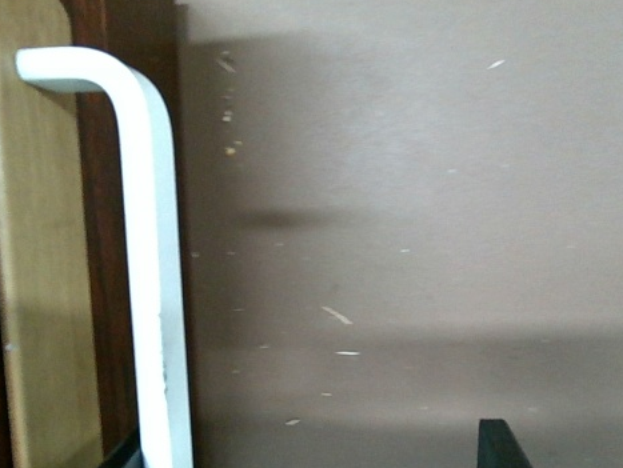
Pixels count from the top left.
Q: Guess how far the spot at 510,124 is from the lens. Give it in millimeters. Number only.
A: 250
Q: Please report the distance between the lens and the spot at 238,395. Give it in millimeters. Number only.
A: 285
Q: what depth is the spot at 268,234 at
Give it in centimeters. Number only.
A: 27.8
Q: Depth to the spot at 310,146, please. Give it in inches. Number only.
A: 10.7
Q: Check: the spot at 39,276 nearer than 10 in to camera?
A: Yes
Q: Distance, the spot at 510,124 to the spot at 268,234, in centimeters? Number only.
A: 13.5
